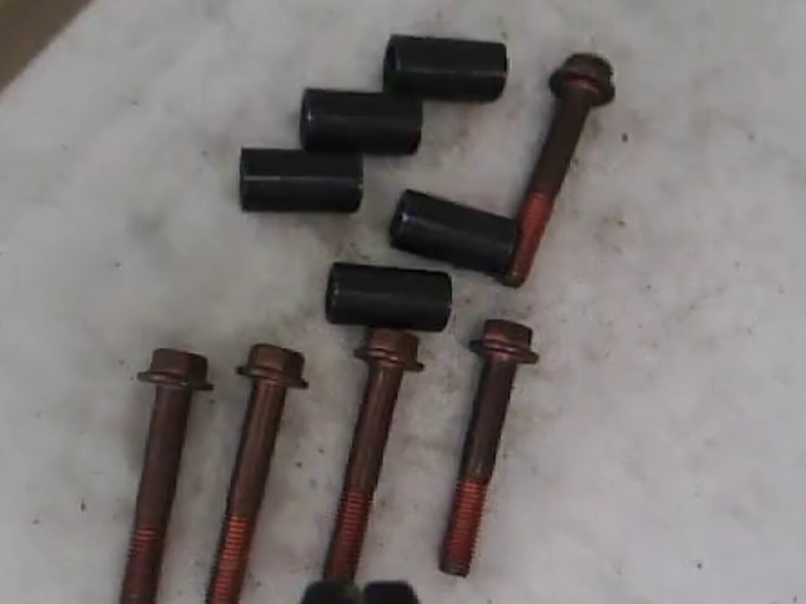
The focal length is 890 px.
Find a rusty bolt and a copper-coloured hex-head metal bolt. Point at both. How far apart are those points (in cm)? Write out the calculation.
Rusty bolt: pixel (583, 80), depth ≈ 26.0 cm
Copper-coloured hex-head metal bolt: pixel (503, 345), depth ≈ 24.2 cm
Difference in the image plane ≈ 8.1 cm
Depth difference = 26.0 − 24.2 = 1.8 cm
Total distance = √(difference in the image plane² + depth difference²) = √(8.1² + 1.8²) = 8.3 cm
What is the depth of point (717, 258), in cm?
27.3
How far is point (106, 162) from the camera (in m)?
0.244
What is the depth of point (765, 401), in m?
0.270
